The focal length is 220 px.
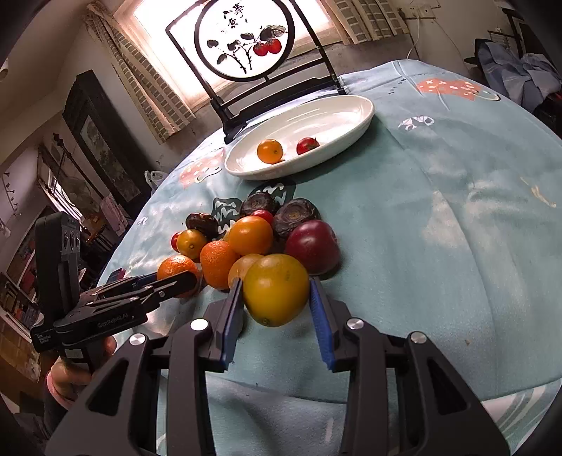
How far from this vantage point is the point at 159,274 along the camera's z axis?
0.633ft

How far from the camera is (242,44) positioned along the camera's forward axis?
1.365 feet

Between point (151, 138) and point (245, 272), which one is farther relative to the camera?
point (151, 138)

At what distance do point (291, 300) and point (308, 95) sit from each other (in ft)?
2.149

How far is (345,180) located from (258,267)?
14.8 cm

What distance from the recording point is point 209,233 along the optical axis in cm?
25.5

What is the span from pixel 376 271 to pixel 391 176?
10.5cm

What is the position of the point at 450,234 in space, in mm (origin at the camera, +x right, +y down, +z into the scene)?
(119, 4, 114)

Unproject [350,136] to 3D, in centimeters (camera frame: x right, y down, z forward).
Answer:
(8.1, -10.4, 21.9)

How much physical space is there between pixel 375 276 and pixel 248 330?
100mm

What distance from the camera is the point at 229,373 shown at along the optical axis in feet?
0.422

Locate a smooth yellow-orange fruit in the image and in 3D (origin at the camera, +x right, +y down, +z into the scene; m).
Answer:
(276, 287), at (-0.001, 0.029, 0.103)

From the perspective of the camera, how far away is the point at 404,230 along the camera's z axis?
14.1 centimetres

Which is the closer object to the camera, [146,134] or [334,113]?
[334,113]

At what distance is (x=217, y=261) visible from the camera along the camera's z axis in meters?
0.175

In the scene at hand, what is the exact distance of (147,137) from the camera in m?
1.363

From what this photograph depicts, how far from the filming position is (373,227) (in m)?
0.158

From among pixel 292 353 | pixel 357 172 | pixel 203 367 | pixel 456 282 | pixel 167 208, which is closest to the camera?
pixel 203 367
